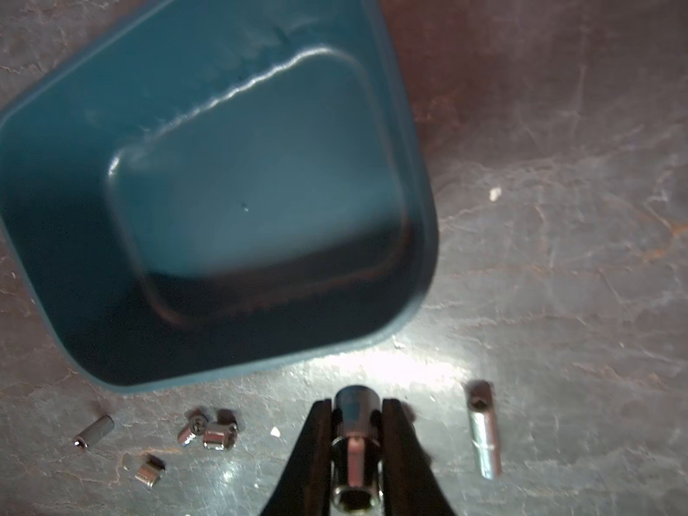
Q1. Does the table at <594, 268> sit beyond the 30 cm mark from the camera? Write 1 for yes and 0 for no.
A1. 0

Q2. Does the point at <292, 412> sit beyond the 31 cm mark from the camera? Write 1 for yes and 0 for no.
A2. 0

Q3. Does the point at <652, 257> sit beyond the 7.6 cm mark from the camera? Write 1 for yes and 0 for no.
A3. 1

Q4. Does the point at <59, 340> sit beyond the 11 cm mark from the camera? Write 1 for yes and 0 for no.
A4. 1

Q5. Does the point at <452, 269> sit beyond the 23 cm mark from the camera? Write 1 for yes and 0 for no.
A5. 0

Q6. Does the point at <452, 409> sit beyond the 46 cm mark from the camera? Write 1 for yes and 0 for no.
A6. 0

